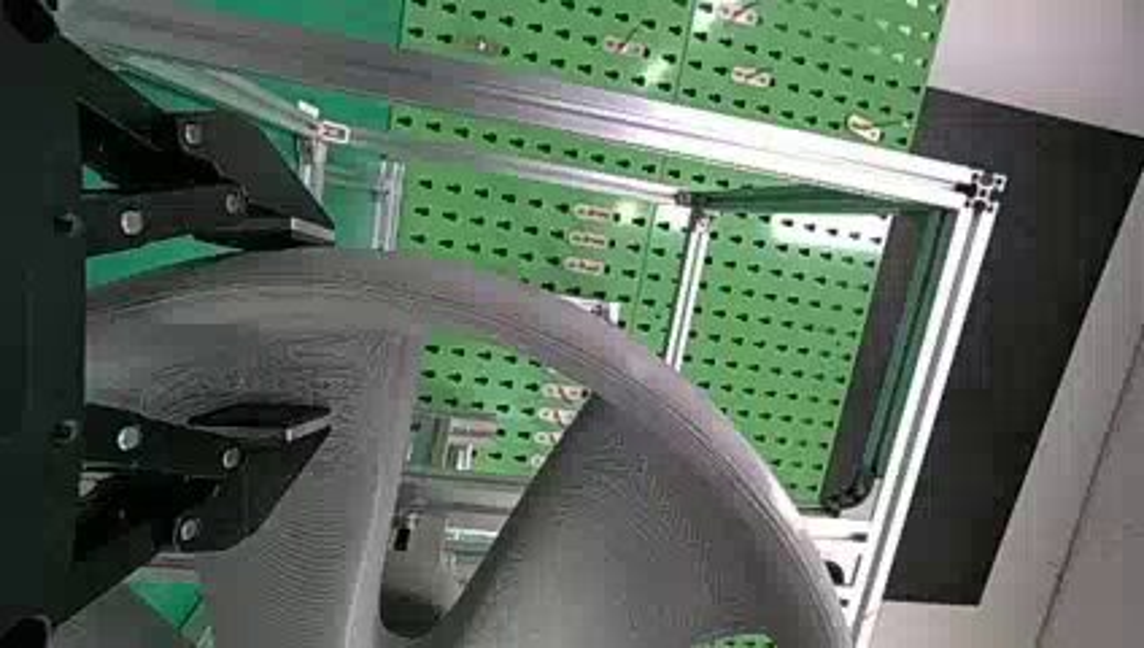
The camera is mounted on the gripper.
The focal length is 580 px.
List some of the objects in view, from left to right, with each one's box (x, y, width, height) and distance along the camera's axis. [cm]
- aluminum profile frame: [59, 0, 947, 648]; 28.5 cm
- aluminum profile frame: [372, 159, 33, 92]; 100.8 cm
- green pegboard: [391, 105, 270, 76]; 105.7 cm
- green pegboard: [399, 165, 254, 310]; 109.2 cm
- green pegboard: [629, 157, 156, 197]; 115.1 cm
- aluminum profile frame: [664, 211, 48, 162]; 65.5 cm
- green pegboard: [677, 0, 267, 148]; 110.2 cm
- green pegboard: [683, 213, 207, 292]; 118.2 cm
- black mat: [888, 89, 256, 516]; 128.5 cm

